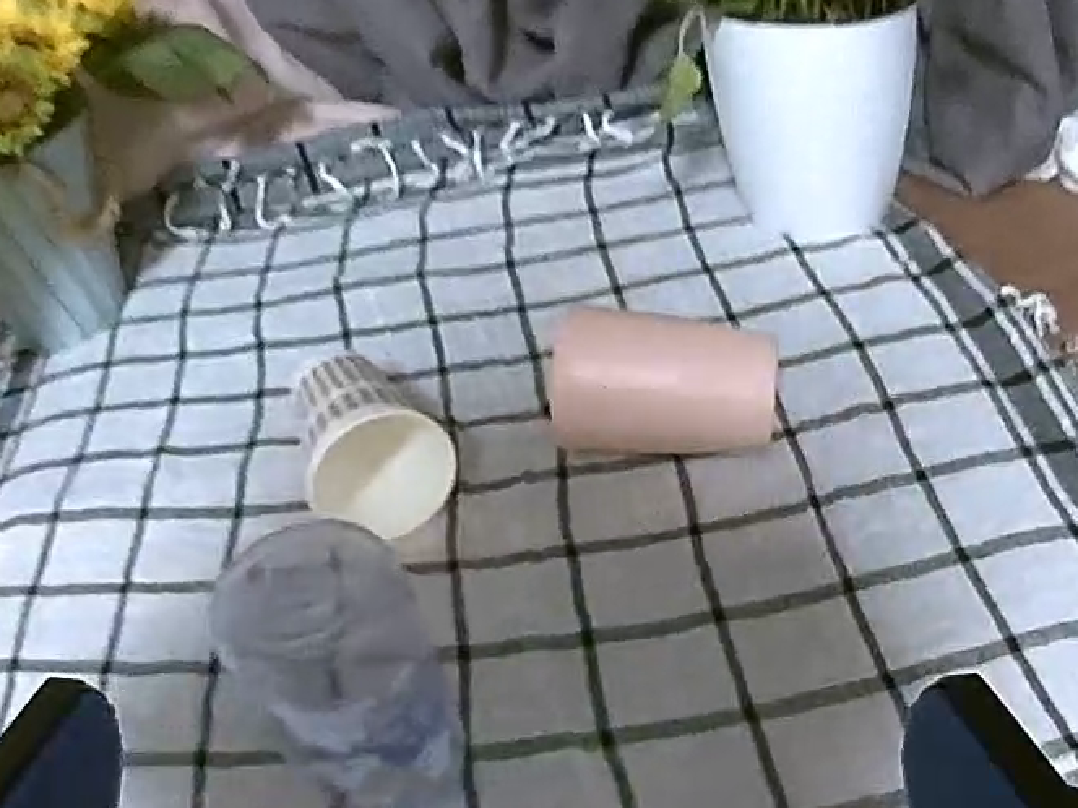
**Question:** If the patterned paper cup near (379, 446) were picked up and set down at the pink cup near (663, 382), which way would it have moved across the image: left or right?
**Answer:** Right.

**Question:** If the gripper fingers can only open to 12 centimeters, is the pink cup near (663, 382) too wide to fit between them? Reply YES or NO.
**Answer:** NO.

